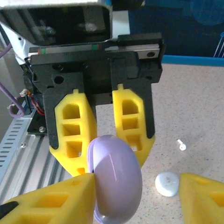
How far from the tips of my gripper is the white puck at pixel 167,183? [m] 0.285 m
